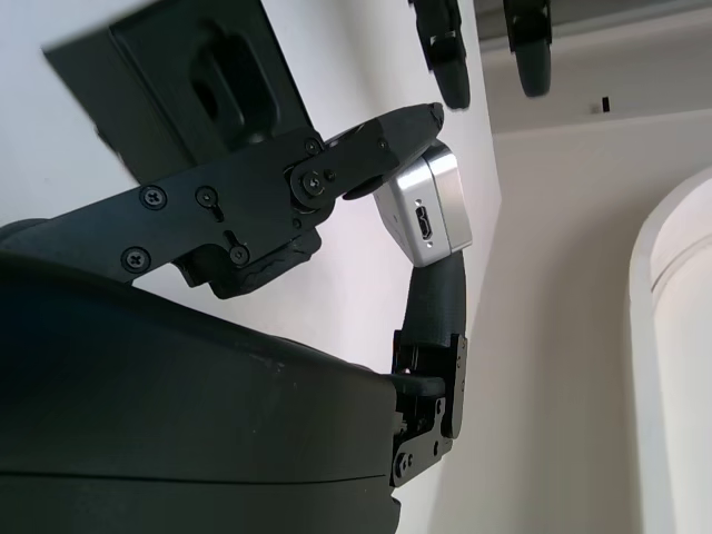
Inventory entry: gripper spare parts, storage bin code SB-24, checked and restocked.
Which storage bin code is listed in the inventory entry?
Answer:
The listed storage bin code is SB-24.
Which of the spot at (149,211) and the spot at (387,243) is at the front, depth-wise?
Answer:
the spot at (149,211)
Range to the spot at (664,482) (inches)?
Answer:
18.5 inches
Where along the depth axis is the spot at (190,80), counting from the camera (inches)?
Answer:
6.9 inches
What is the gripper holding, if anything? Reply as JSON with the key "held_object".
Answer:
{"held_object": "small silver and white device with a port on one side"}
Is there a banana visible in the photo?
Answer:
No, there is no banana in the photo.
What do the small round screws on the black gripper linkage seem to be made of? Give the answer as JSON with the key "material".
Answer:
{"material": "metal"}
